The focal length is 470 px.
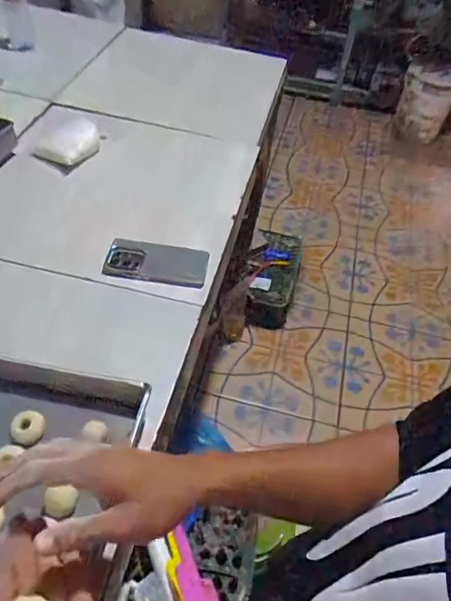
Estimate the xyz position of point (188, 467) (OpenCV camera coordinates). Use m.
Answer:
(-0.032, 0.146, 0.415)

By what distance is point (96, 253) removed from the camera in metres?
1.414

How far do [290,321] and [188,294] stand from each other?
131.2cm

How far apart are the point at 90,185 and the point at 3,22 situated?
44.8cm

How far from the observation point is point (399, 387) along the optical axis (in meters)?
1.795

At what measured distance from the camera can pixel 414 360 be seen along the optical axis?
187.8 cm

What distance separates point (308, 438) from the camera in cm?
163.4

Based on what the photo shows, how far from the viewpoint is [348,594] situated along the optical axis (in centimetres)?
31.0

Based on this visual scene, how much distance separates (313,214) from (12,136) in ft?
5.959

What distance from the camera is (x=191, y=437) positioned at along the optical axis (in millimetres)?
1488

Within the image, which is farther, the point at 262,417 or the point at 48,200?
the point at 262,417

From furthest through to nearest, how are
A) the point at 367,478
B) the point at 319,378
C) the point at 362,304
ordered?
the point at 362,304
the point at 319,378
the point at 367,478

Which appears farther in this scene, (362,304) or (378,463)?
(362,304)

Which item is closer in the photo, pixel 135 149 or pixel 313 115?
pixel 135 149

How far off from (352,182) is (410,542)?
263.0cm

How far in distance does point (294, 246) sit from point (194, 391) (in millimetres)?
845

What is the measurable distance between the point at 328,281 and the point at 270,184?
545mm

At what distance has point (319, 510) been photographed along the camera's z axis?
39.6 cm

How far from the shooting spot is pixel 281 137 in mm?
2229

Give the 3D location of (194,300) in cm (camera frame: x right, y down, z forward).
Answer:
(-5.0, 0.0, 77.1)

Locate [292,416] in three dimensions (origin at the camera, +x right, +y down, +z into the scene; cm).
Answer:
(23.2, 40.4, 165.2)

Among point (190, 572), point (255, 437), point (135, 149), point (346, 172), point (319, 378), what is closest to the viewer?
point (190, 572)

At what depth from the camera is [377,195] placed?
2704 millimetres
